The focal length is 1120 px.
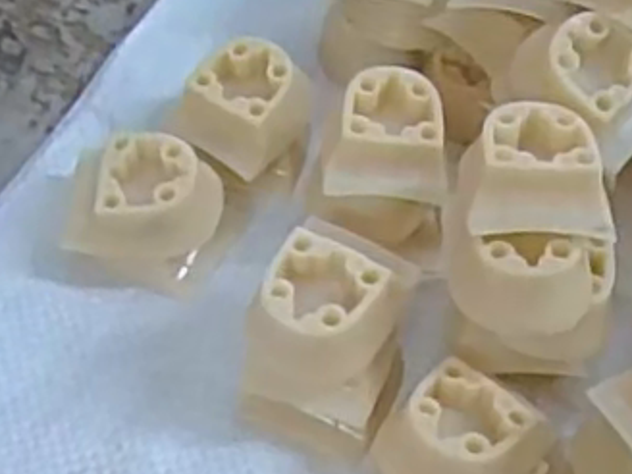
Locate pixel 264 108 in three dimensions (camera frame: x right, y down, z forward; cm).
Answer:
(-1.6, -4.1, 35.9)

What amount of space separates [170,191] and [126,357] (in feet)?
0.17

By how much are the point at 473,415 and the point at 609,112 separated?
0.10 metres

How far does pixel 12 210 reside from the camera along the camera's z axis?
1.181 feet

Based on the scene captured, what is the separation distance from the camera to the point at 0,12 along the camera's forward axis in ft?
1.39

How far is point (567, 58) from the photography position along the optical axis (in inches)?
12.81

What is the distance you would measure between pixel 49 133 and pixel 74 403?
0.10 m

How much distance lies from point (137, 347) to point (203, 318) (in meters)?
0.02

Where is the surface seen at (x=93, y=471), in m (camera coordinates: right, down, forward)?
(-0.061, 0.065, 0.312)

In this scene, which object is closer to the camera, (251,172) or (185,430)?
(185,430)

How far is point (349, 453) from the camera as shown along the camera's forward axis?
0.32 m

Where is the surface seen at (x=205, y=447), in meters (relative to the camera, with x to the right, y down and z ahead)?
(-0.031, 0.060, 0.319)

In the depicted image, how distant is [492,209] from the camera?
0.964ft

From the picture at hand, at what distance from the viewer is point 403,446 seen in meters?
0.30

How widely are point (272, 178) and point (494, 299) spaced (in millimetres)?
109

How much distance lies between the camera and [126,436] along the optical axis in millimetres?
320

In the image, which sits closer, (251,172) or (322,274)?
(322,274)

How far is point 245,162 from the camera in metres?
0.36

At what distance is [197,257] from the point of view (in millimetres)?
353

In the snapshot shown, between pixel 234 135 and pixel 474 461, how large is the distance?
13.2 cm

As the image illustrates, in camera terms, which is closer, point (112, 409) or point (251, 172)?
point (112, 409)
